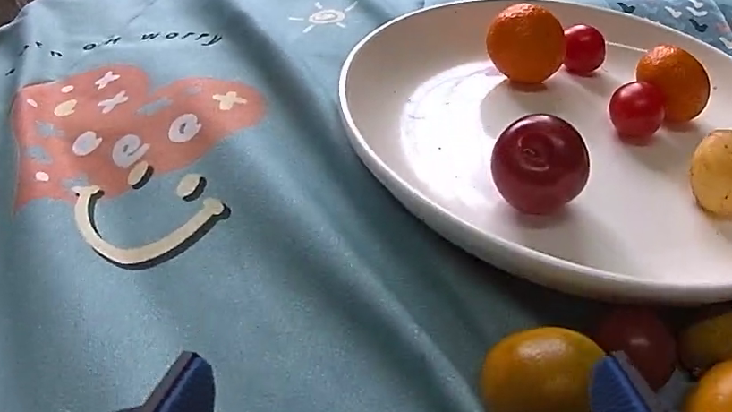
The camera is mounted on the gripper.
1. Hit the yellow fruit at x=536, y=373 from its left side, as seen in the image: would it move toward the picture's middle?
no
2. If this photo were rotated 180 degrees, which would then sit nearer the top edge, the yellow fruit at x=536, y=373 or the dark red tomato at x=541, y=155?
the yellow fruit
